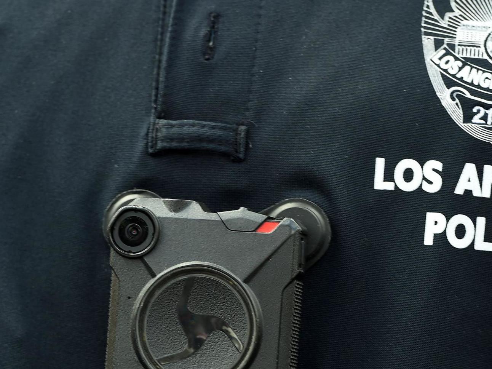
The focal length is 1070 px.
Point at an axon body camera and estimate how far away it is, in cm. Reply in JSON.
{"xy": [206, 329], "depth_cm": 39.2}
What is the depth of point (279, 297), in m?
0.393
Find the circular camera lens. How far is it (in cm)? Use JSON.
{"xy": [133, 232], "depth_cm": 39.1}
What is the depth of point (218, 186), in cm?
41.5
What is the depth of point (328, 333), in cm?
40.9
